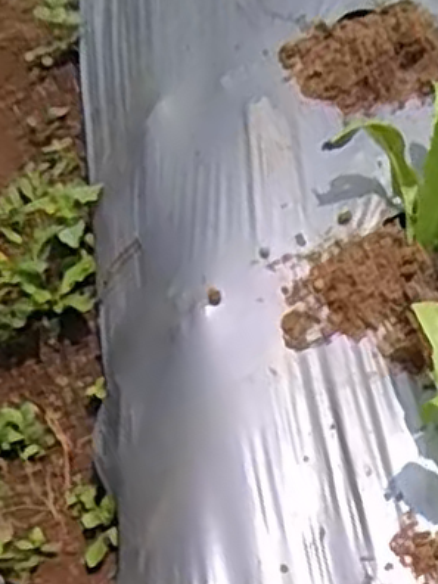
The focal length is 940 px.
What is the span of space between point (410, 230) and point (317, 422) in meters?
0.147

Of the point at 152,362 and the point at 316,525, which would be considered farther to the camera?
the point at 152,362

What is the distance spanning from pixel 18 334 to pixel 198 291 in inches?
8.32

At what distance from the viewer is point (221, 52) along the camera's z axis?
728 mm

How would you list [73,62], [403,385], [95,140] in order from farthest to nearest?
[73,62]
[95,140]
[403,385]

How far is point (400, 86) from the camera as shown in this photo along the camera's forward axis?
0.685 metres

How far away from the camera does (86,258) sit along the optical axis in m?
0.760

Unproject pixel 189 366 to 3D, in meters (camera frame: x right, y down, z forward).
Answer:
(-0.018, 0.046, 0.577)

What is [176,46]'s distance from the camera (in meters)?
0.783

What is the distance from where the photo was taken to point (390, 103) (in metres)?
0.668

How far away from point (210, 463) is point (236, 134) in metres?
0.246

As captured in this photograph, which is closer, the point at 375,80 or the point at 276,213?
the point at 276,213

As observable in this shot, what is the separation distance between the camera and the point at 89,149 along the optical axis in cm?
84.0

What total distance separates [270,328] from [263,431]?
0.223ft

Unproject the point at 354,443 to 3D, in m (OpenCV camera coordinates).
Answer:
(0.075, 0.084, 0.511)

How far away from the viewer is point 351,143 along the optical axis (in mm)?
627

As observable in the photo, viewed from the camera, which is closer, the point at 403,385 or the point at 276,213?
the point at 403,385

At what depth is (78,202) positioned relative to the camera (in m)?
0.763

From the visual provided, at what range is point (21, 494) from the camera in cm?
67.6

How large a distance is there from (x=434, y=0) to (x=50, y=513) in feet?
1.558

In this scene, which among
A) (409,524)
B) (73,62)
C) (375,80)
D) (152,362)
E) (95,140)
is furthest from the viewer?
(73,62)

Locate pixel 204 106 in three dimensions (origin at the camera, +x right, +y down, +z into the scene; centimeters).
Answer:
(-0.9, -13.0, 69.6)

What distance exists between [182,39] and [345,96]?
0.174m
